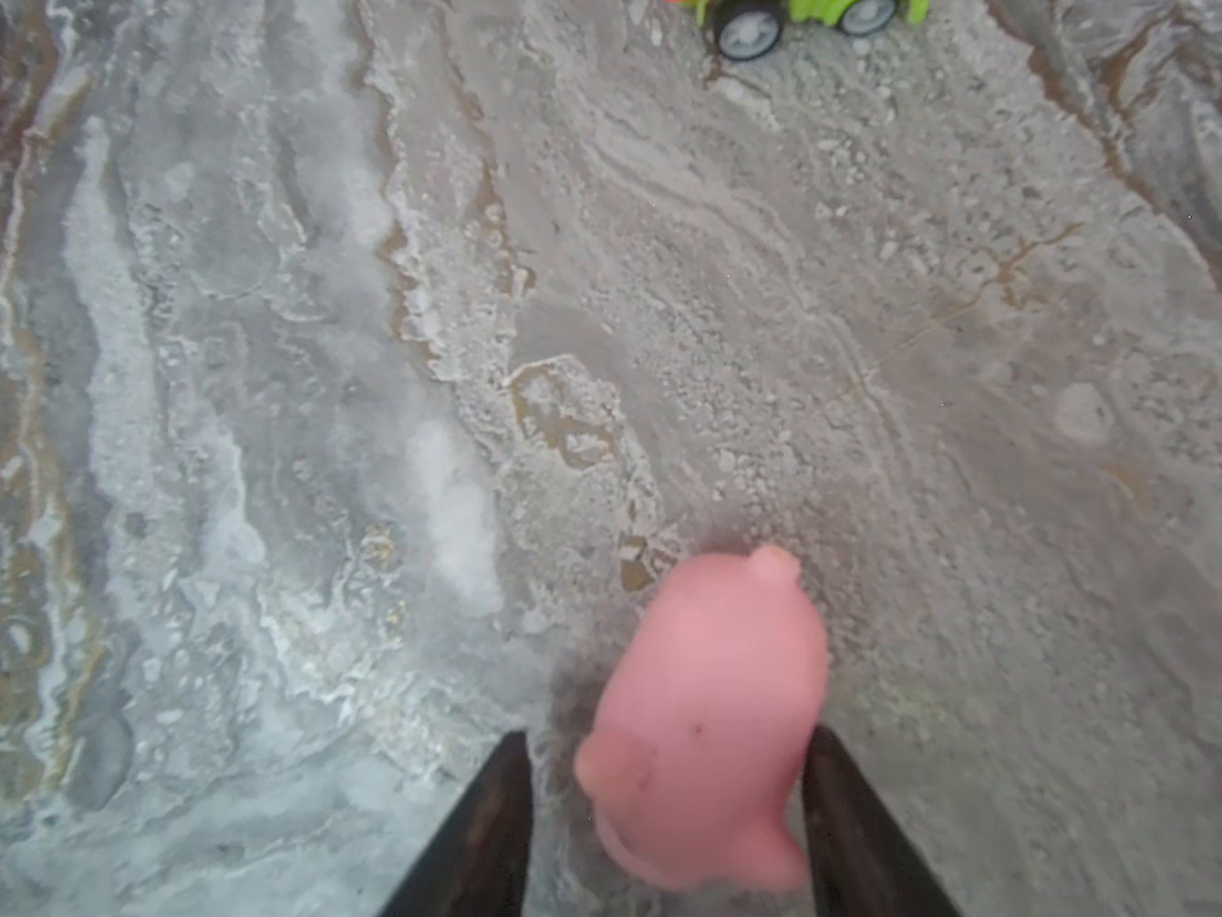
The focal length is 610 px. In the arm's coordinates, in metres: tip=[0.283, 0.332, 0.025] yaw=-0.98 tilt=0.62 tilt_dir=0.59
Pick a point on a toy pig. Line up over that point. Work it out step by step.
Toy pig: pixel (691, 753)
Where the gripper would land: (663, 768)
Gap right in the image ≈ 0.003 m
Gap up in the image ≈ 0.006 m
Image right, in the arm's axes = (cos(yaw), sin(yaw)) = (cos(-0.98), sin(-0.98)) = (0.557, -0.830)
Image up, in the arm's axes = (-sin(yaw), cos(yaw)) = (0.830, 0.557)
Move = gap right × image right + gap up × image up = 0.003 × (0.557, -0.830) + 0.006 × (0.830, 0.557) = (0.007, 0.001) m
Goal = tip + move = (0.283, 0.332) + (0.007, 0.001) = (0.290, 0.333) m
Distance to move = √(0.007² + 0.001²) = 0.007 m
Already lined up (within 0.02 m)? 0.007 < 0.02, so yes
